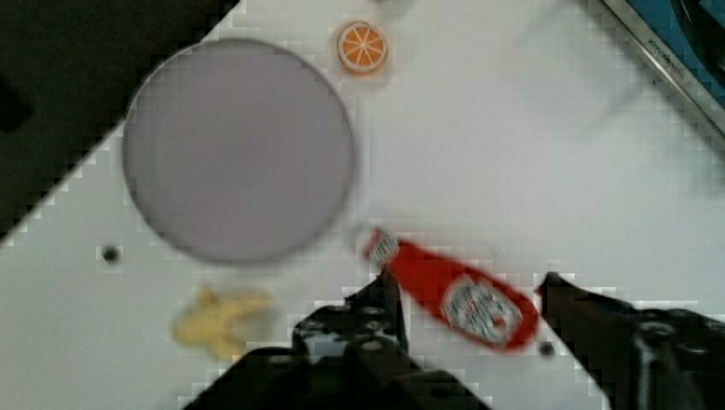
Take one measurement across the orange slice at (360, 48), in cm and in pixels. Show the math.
True size ≈ 5.5 cm
Edge pixels: (335, 48), (387, 48)
Size in the image = 387 − 335 = 52 px
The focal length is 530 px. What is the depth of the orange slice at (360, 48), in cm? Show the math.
Distance = focal length × true size / size in the image = 530 × 5.5 / 52 = 56.1 cm
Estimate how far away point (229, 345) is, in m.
0.563
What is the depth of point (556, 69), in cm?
57.9
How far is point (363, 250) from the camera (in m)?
0.572
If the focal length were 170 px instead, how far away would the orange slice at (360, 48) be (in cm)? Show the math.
Distance = focal length × true size / size in the image = 170 × 5.5 / 52 = 18.0 cm
